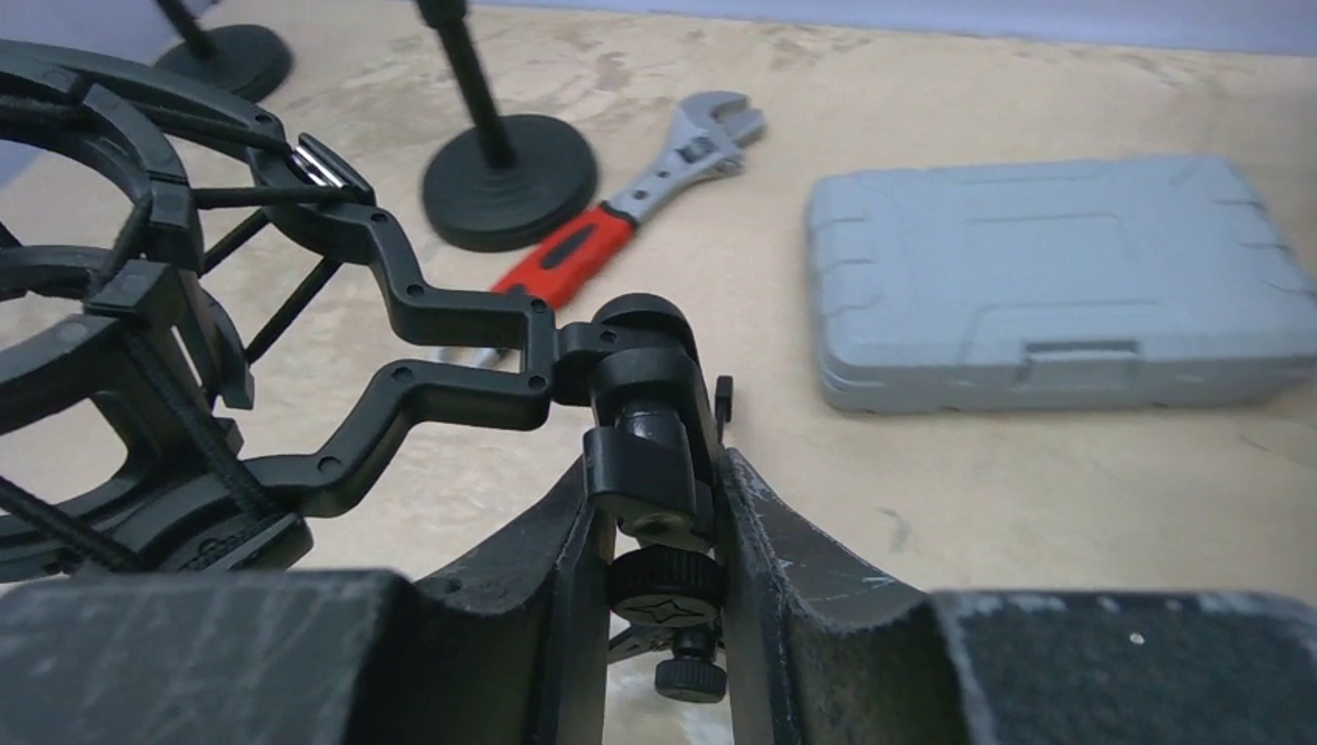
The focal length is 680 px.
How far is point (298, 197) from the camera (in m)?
0.149
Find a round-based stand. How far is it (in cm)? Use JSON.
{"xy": [496, 208], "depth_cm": 38.5}
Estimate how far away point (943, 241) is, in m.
0.297
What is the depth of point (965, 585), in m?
0.262
